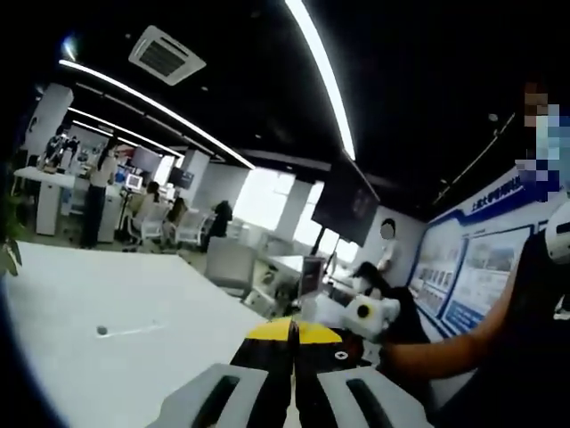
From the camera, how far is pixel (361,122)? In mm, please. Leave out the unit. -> 2043
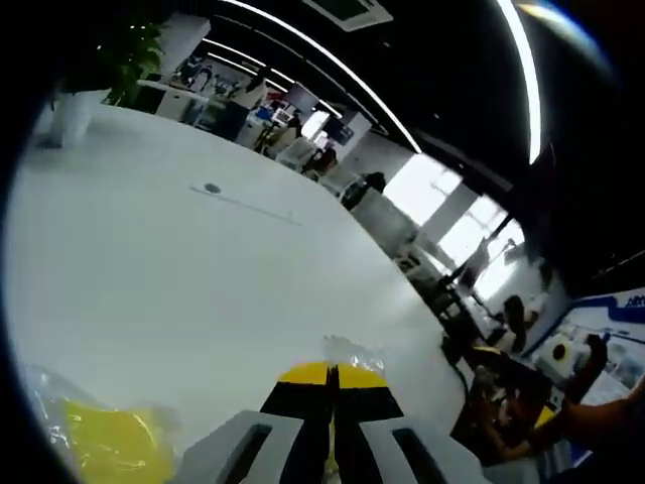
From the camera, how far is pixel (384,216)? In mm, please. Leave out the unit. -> 1422
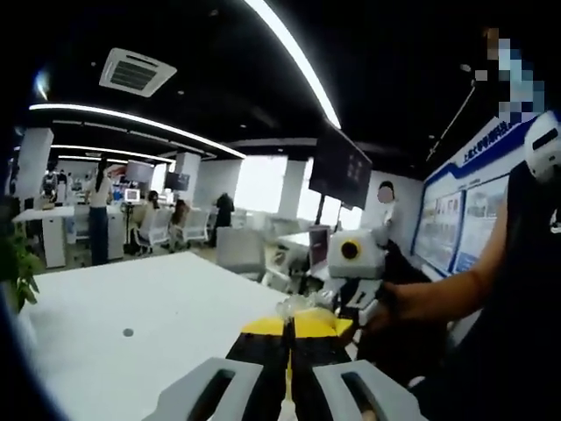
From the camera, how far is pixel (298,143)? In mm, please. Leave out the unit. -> 3851
